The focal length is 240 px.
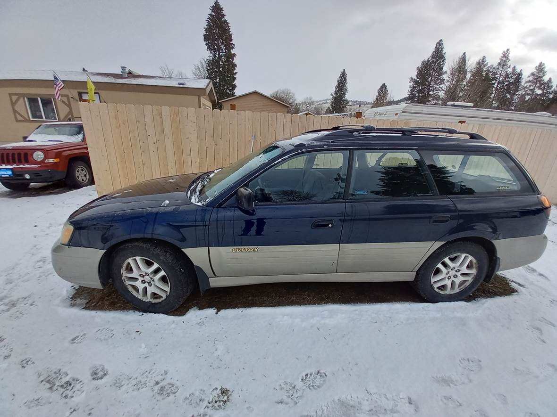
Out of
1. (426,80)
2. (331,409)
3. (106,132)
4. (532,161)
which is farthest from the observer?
(426,80)

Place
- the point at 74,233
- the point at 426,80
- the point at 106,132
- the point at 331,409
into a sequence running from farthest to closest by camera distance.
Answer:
the point at 426,80
the point at 106,132
the point at 74,233
the point at 331,409

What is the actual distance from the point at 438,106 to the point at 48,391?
1432cm

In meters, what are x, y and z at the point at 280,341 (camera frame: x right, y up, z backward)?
(0.02, -1.13, -2.03)

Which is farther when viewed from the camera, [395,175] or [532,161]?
[532,161]

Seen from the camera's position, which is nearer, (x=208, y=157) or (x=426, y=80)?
(x=208, y=157)

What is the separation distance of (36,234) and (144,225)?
3140 millimetres

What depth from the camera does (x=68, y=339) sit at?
1997mm

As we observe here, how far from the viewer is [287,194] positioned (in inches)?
88.2

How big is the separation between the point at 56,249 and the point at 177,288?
3.81 feet

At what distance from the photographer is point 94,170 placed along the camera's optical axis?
5.12 metres

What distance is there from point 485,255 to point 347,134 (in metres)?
1.90

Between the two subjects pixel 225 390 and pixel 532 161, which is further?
pixel 532 161

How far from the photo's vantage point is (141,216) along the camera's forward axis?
208cm

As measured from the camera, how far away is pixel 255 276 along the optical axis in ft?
7.63

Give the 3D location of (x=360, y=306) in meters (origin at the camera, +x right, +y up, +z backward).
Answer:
(0.84, -1.00, -2.44)

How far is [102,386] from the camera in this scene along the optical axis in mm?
1659

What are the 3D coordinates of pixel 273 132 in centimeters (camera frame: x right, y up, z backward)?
(-12, 180, -564)

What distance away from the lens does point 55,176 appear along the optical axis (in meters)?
5.75

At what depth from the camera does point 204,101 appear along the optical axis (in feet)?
54.7

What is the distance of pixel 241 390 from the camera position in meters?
1.66

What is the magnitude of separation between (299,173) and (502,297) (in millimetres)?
2685

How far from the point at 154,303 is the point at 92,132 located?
14.6 feet
